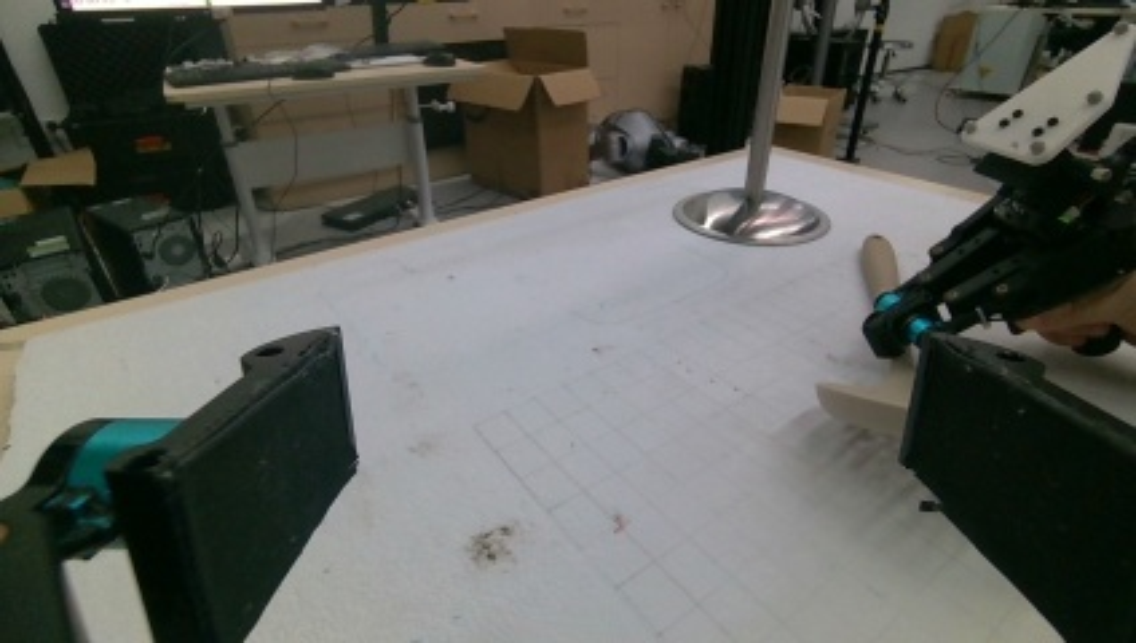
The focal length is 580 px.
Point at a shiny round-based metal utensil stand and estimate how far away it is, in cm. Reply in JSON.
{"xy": [778, 221], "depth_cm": 53.7}
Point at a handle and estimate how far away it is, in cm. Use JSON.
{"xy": [877, 253], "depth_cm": 45.7}
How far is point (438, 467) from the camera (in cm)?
28.1
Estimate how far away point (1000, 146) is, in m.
0.283
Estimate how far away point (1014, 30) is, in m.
3.479
